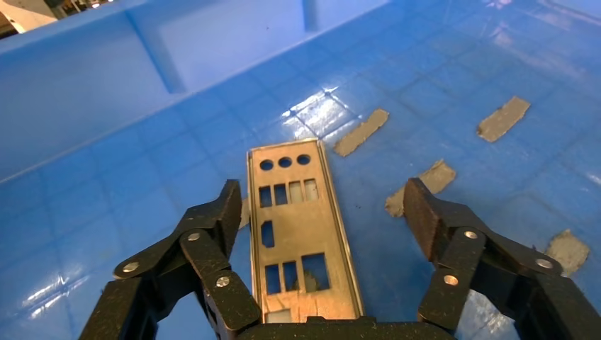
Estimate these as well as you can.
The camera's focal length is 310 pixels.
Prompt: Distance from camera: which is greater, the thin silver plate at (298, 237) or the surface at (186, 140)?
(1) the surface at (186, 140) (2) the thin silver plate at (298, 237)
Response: 1

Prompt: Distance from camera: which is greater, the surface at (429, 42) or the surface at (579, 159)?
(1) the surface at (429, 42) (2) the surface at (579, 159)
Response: 1

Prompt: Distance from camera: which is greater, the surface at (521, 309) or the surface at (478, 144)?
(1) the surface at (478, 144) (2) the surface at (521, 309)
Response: 1

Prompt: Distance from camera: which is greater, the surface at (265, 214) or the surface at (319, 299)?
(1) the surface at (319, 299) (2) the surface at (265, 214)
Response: 2

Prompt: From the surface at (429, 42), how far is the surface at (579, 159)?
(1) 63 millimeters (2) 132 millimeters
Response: 2

